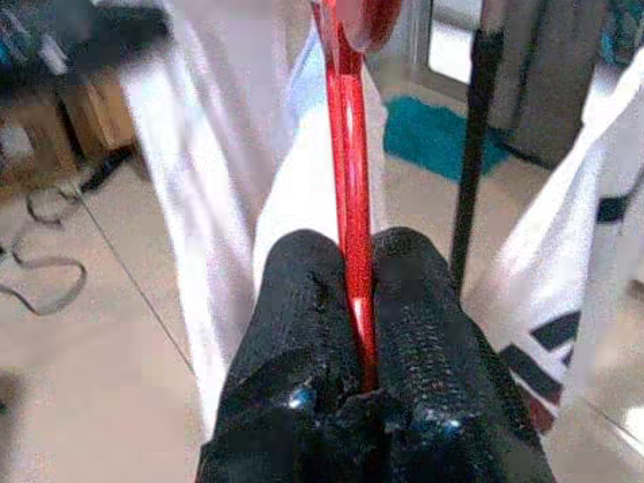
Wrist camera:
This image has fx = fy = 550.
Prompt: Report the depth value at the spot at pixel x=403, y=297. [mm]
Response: 74 millimetres.

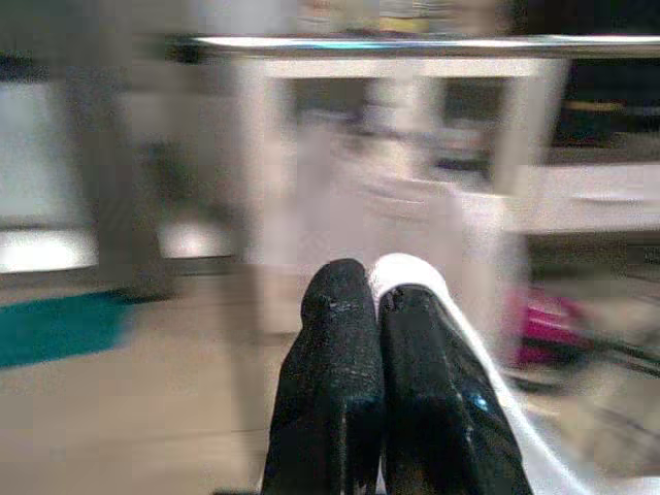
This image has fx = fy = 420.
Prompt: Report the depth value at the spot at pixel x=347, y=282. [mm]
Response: 81 millimetres.

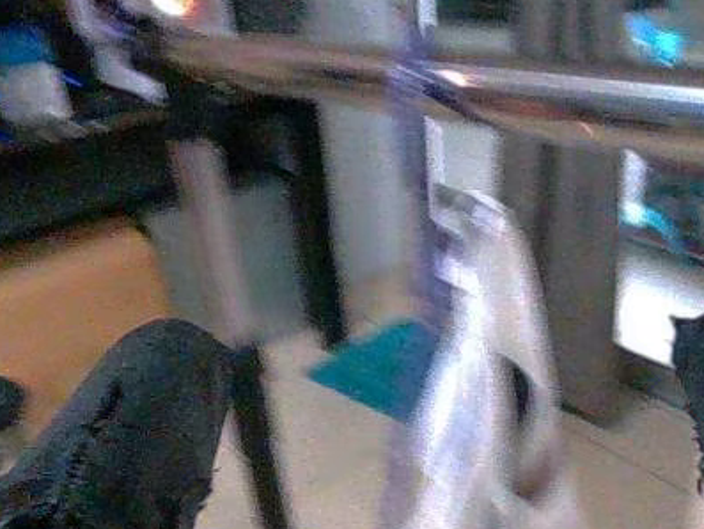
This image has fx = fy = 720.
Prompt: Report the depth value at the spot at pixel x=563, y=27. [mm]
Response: 1056 millimetres.

